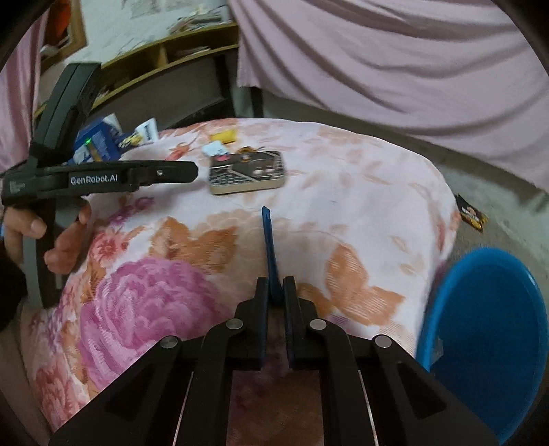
* **3D distance between the thin blue plastic strip @ 268,240 and point 256,400:** 10 cm.
* **the patterned phone case @ 247,172 distance from viewpoint:** 19 cm.
* **line length point 397,134 to the patterned phone case @ 247,172:** 95 cm.
* **the thin blue plastic strip @ 268,240 camera range:** 14 cm.
